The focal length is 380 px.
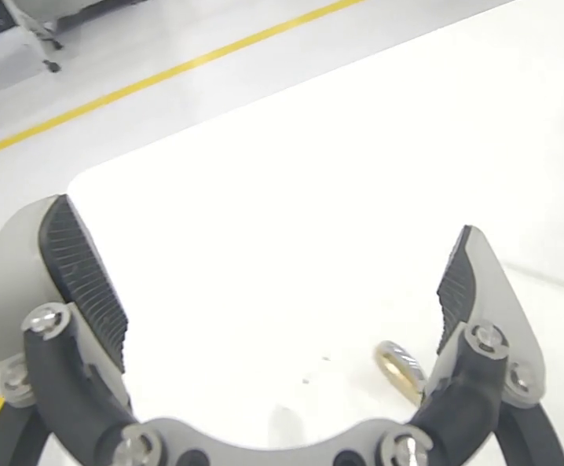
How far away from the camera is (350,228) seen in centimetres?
36.1

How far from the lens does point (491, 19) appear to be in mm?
485

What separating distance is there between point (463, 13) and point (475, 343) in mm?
2003

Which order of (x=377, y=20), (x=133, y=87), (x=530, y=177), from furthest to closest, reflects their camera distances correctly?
1. (x=133, y=87)
2. (x=377, y=20)
3. (x=530, y=177)

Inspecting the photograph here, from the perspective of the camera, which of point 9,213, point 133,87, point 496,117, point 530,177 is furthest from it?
point 133,87

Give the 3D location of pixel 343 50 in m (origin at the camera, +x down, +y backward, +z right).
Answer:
(-0.844, -1.687, 0.287)

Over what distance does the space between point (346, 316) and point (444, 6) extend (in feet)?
6.301

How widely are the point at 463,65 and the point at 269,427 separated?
0.450 meters

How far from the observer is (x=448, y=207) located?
350 millimetres

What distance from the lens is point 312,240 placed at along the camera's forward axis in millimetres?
364

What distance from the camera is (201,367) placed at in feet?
1.055

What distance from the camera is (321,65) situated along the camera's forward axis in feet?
5.427

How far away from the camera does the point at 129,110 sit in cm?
180.7

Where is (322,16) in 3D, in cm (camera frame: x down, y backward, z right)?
(-111.5, -186.4, 21.0)

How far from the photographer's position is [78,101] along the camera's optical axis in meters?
1.956

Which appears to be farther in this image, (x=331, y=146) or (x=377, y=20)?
(x=377, y=20)

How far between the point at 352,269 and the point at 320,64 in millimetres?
1555

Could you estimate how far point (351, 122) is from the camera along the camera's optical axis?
17.20 inches

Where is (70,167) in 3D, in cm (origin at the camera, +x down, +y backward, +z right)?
(-29.3, -165.9, -95.8)

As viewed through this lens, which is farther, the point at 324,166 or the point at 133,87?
the point at 133,87

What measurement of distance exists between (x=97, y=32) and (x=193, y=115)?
1.386 metres

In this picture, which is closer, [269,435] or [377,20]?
[269,435]

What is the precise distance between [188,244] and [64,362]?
0.319m
